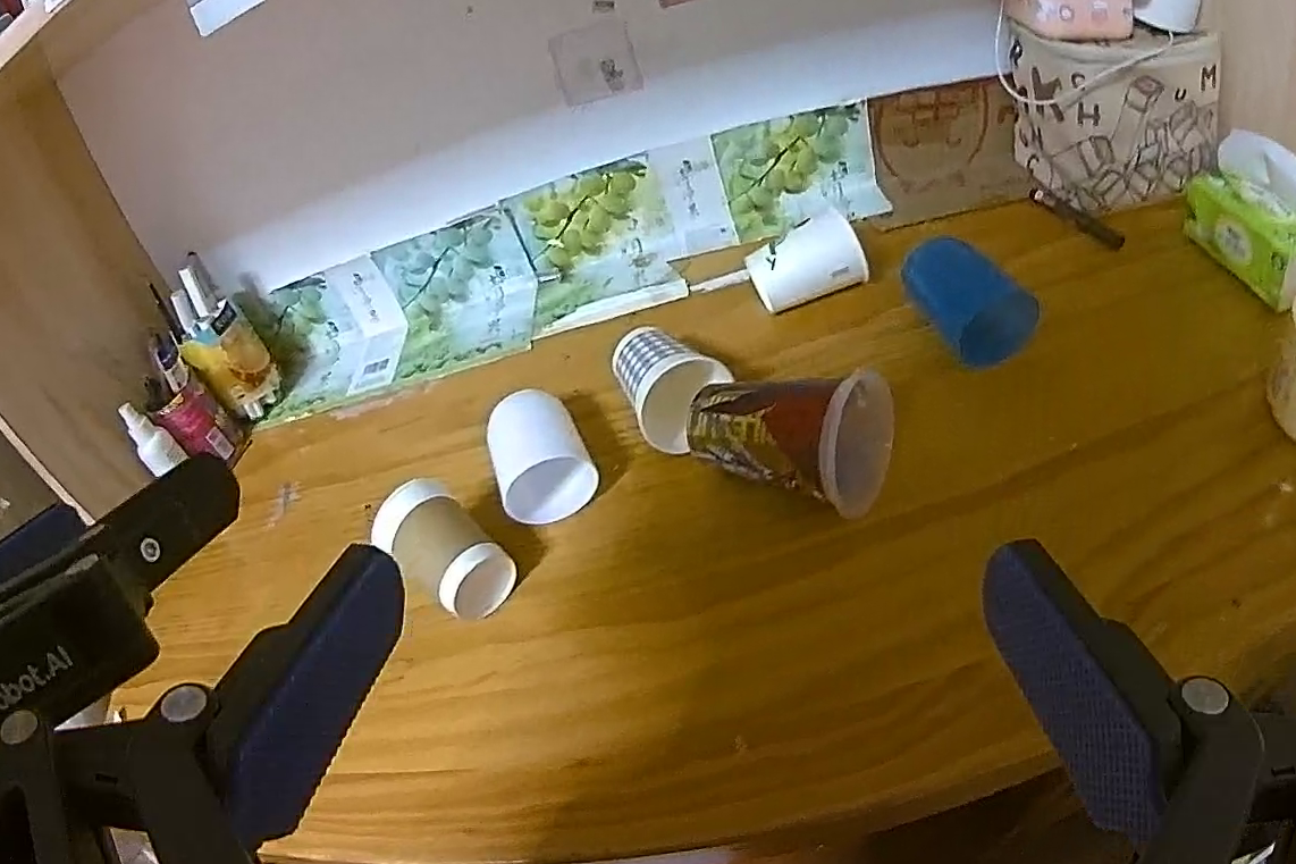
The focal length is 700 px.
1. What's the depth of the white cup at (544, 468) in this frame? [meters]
0.446 m
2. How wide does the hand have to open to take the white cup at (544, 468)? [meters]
0.064 m
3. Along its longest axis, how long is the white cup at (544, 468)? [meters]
0.095 m
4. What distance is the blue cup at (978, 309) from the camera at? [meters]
0.449 m
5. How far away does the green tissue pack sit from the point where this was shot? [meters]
0.397 m
